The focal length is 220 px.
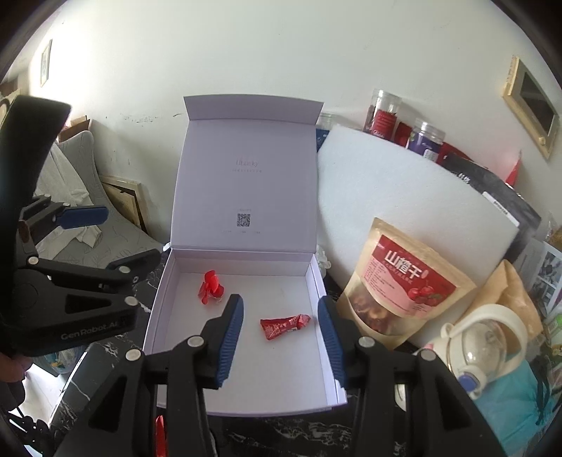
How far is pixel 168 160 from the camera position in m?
0.60

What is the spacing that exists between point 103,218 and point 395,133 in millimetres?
473

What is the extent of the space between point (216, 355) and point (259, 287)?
26.9 centimetres

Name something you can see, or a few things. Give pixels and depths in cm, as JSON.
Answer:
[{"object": "white box", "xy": [242, 351], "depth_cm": 25.7}, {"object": "red packet", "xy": [285, 326], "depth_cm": 28.0}]

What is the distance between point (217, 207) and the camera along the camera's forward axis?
0.31m

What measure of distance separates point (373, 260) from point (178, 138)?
1.993 ft

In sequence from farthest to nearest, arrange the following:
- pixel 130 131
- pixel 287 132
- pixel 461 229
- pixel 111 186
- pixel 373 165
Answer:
pixel 111 186 → pixel 130 131 → pixel 287 132 → pixel 373 165 → pixel 461 229

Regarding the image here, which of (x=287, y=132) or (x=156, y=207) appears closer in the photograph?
(x=287, y=132)

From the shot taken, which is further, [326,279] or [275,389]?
[326,279]

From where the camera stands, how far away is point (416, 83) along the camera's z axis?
0.918 ft

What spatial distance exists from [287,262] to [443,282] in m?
0.23

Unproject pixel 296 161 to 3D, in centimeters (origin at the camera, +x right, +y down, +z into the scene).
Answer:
(2.7, -13.0, 32.8)

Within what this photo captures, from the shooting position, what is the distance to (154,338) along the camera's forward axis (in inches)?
8.47

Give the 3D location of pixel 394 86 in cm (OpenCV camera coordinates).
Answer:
(23.1, -31.6, 30.3)

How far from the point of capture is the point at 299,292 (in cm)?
33.9

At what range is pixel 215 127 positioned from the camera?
31.6 cm

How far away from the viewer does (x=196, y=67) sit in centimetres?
38.8

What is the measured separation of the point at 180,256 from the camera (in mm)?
309
